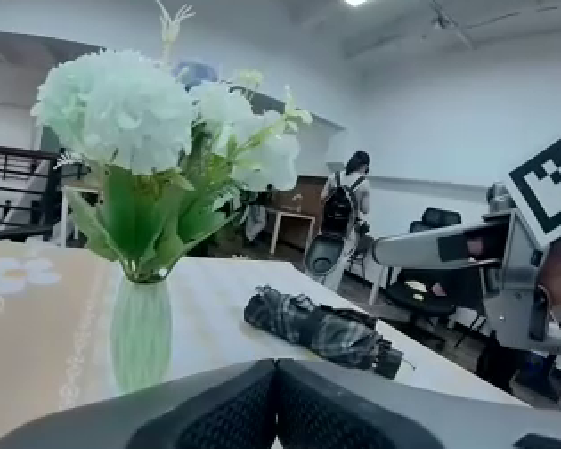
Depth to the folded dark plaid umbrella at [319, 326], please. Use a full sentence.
Looking through the camera, the folded dark plaid umbrella at [319, 326] is about 0.37 meters away.
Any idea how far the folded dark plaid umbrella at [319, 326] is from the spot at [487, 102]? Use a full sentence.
Taking depth into account, the folded dark plaid umbrella at [319, 326] and the spot at [487, 102] are 3.40 meters apart.
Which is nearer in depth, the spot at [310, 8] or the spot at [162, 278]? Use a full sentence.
Of the spot at [310, 8] and the spot at [162, 278], the lower depth value goes to the spot at [162, 278].
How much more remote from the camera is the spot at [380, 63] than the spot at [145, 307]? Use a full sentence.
The front-to-back separation from the spot at [145, 307] back to the spot at [380, 63] is 3.41 meters.
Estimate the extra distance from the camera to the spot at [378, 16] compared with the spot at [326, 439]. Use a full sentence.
Measured from the camera, the spot at [378, 16] sits behind the spot at [326, 439] by 2.70 meters.
